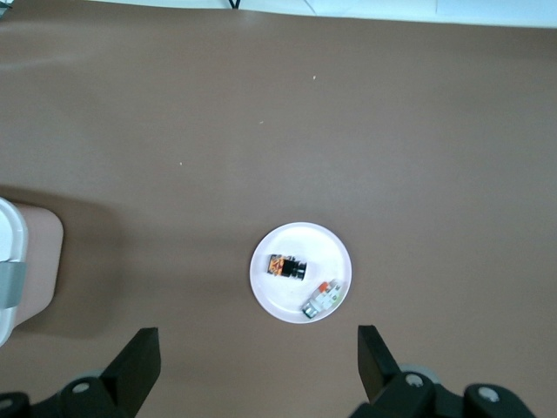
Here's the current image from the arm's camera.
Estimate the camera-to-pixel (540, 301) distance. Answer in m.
Approx. 0.634 meters

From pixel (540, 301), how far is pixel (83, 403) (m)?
Approx. 0.779 meters

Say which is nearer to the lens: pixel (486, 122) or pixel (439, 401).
Pixel (439, 401)

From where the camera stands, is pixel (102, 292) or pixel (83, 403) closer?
Pixel (83, 403)

